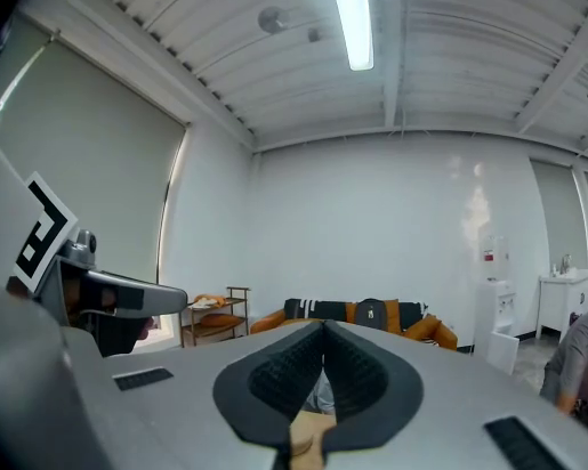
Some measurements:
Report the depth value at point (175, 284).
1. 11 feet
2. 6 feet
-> 2
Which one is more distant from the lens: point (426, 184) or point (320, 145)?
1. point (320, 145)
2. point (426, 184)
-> 1
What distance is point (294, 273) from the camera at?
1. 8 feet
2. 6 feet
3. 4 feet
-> 1
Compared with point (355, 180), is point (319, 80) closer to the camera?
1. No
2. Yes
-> 2
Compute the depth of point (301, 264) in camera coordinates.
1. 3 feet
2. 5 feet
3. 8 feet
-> 3
